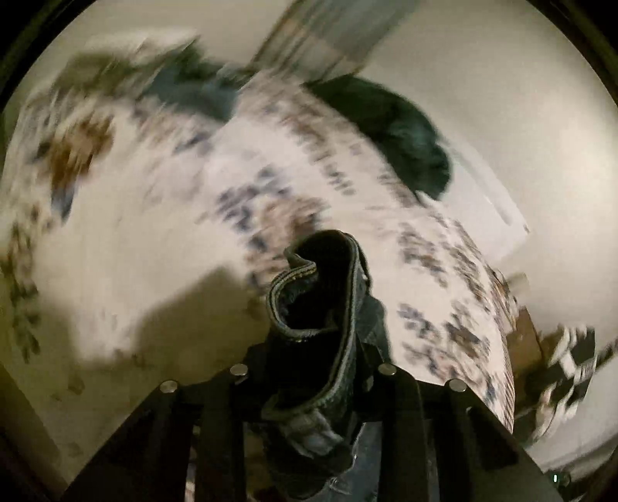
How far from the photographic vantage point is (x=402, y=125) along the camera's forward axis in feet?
3.36

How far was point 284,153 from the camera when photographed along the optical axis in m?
0.46

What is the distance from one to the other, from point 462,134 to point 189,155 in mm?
2073

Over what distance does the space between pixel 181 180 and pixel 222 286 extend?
0.16 metres

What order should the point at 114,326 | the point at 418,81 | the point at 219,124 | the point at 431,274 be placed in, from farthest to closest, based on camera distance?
the point at 418,81, the point at 431,274, the point at 219,124, the point at 114,326

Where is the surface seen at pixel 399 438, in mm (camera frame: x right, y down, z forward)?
(23, 47, 47)

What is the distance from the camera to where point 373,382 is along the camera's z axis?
81mm

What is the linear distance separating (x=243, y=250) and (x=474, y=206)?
6.804ft

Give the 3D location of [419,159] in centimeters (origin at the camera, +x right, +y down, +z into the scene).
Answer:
(54.5, -51.6, 102.2)

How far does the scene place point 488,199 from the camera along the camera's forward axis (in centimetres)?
155.5

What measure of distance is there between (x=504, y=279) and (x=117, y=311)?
8.245 feet

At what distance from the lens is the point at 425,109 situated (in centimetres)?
154.1

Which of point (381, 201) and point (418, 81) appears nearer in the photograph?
point (381, 201)

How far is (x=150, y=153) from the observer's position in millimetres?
253

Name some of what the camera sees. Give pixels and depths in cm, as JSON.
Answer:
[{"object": "blanket", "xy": [155, 216], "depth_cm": 22.3}, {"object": "dark green cloth", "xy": [398, 135], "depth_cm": 101.4}]

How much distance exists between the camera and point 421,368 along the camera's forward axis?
0.33 meters

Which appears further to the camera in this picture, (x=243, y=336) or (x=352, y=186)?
(x=352, y=186)

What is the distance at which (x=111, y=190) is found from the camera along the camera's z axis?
19.5cm
